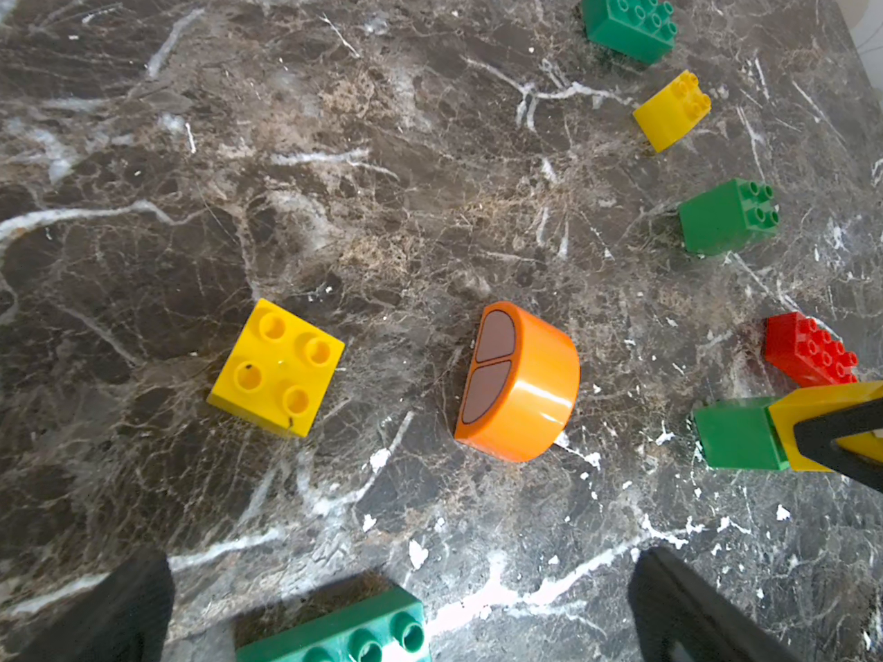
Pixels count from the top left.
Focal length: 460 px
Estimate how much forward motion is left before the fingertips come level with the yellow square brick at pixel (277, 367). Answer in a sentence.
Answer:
The yellow square brick at pixel (277, 367) lies ahead of the gripper tips, along the gripper axis, by 0.060 m.
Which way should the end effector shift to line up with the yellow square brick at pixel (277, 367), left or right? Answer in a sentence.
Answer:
The side of the gripper that the yellow square brick at pixel (277, 367) is on is the left.
